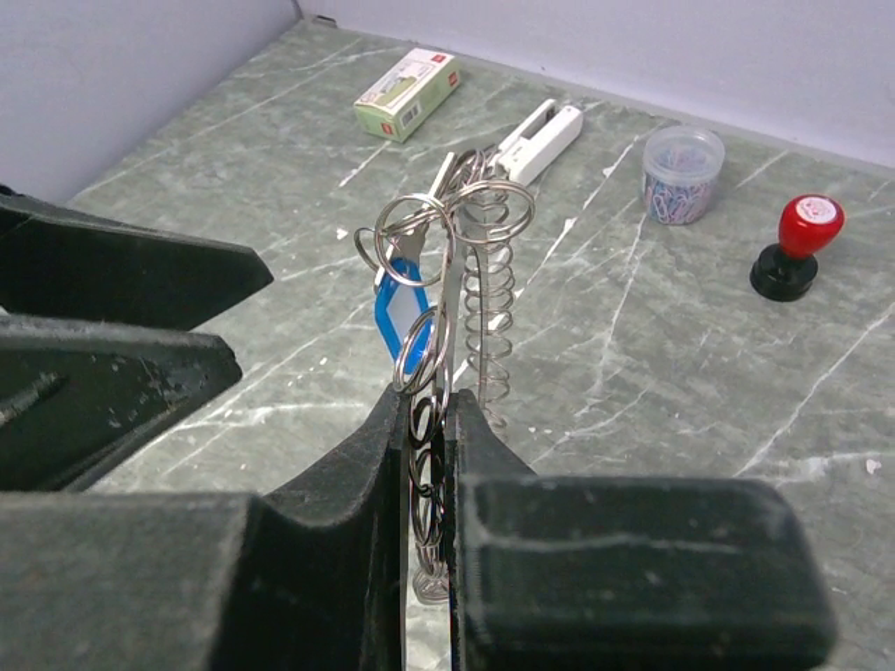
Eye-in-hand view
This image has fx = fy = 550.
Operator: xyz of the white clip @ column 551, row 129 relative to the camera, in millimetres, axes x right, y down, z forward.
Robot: (86, -186, 503)
